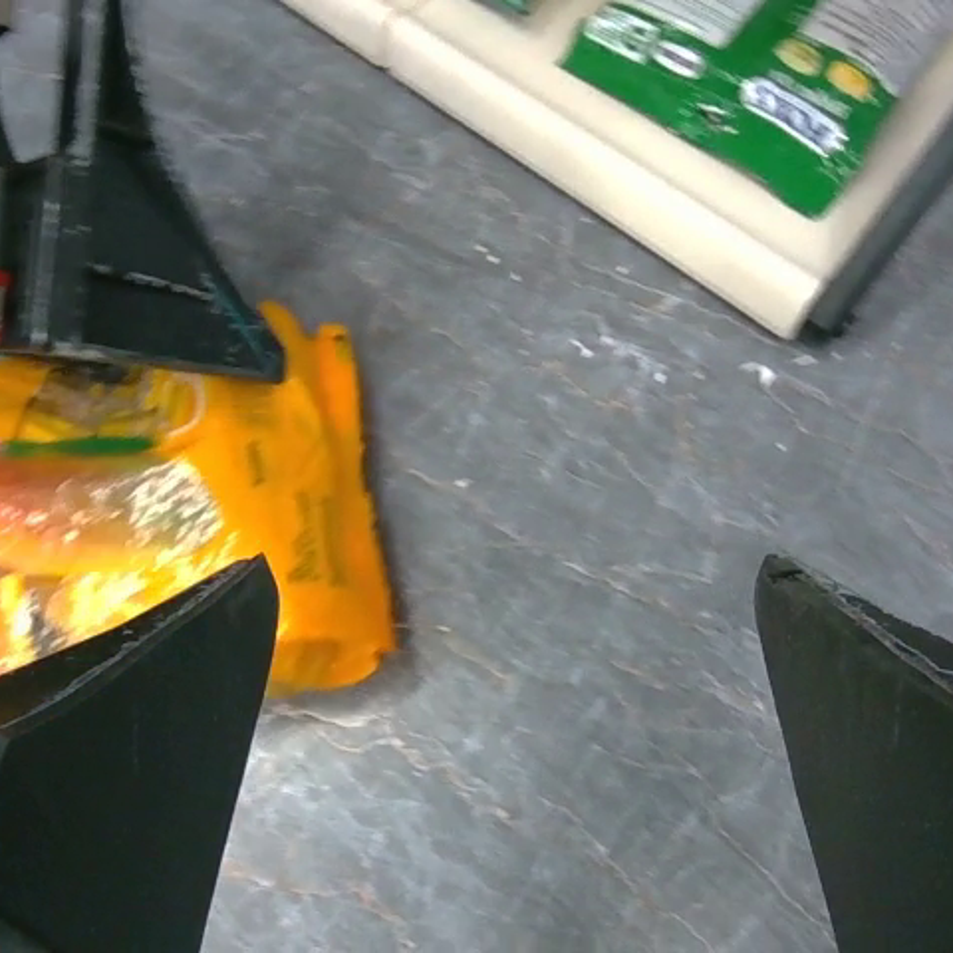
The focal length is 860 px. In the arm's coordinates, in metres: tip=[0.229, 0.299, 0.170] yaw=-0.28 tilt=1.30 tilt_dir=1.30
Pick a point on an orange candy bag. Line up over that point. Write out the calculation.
Orange candy bag: at (66, 487)
Going straight down, the gripper lands at: (534, 712)
Error right in the picture ≈ -0.139 m
Error up in the picture ≈ 0.055 m
Picture right, in the arm's axes = (cos(yaw), sin(yaw)) = (cos(-0.28), sin(-0.28)) = (0.961, -0.276)
Picture up, in the arm's axes = (-sin(yaw), cos(yaw)) = (0.276, 0.961)
Move = error right × picture right + error up × picture up = -0.139 × (0.961, -0.276) + 0.055 × (0.276, 0.961) = (-0.118, 0.091) m
Goal = tip + move = (0.229, 0.299) + (-0.118, 0.091) = (0.111, 0.390) m
Distance to move = √((-0.118)² + 0.091²) = 0.149 m
Lined up already (within 0.02 m)? 0.149 ≥ 0.02, so no
